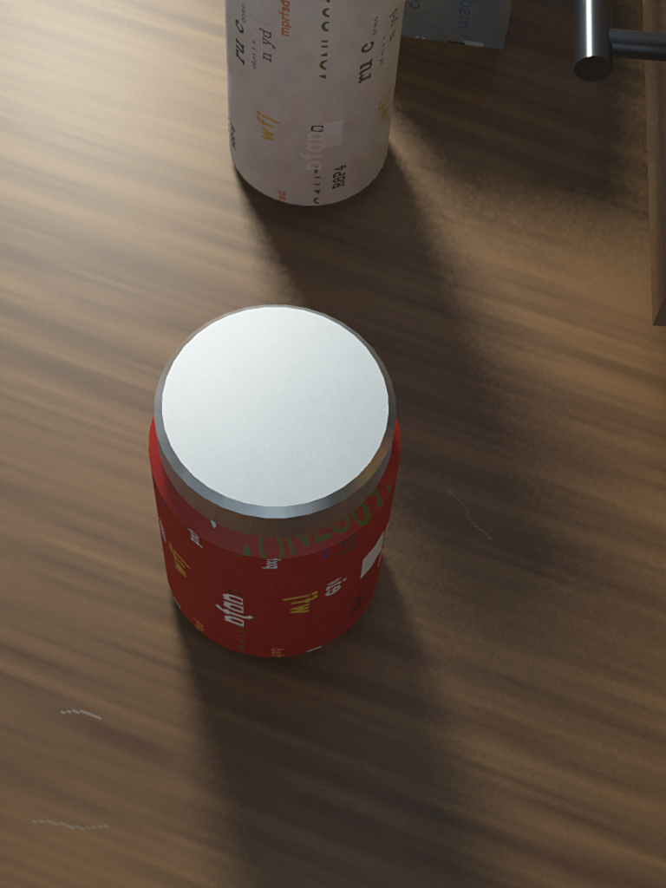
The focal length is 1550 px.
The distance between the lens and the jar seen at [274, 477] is 356 mm.
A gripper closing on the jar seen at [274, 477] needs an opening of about 60 mm.
